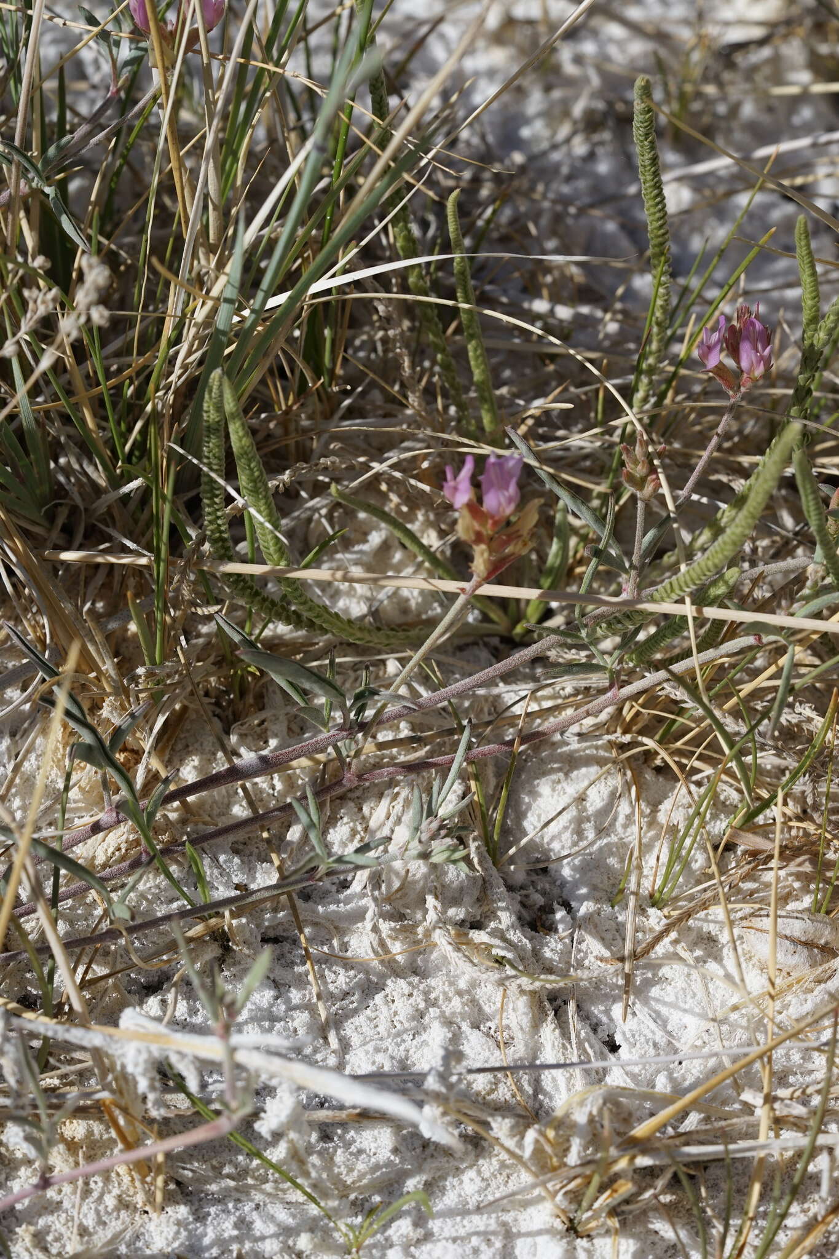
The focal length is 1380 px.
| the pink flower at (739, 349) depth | 24.5 cm |
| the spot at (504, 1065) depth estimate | 24.7 cm |
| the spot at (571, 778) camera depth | 28.0 cm |
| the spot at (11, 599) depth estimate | 27.3 cm |
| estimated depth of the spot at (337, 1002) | 25.5 cm |
